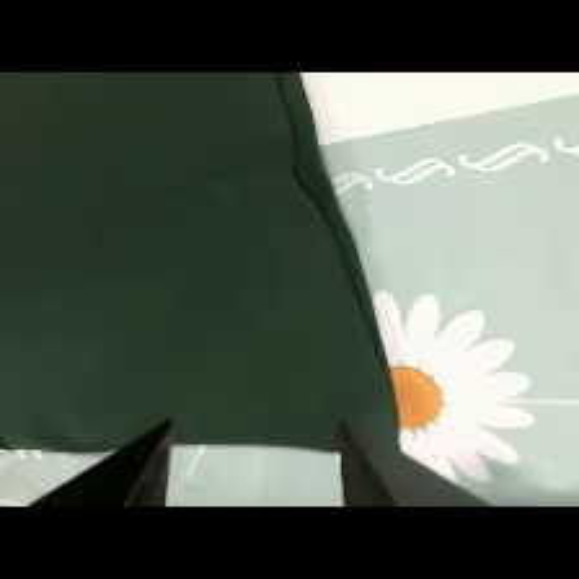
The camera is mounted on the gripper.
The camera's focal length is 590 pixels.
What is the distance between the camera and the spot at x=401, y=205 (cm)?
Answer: ~28.7 cm
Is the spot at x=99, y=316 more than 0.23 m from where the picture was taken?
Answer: Yes
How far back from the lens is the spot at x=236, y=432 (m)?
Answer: ~0.405 m
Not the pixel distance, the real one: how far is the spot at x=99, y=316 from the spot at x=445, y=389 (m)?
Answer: ~0.225 m
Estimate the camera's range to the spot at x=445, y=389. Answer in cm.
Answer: ~32.5 cm
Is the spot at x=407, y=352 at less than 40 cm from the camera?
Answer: Yes
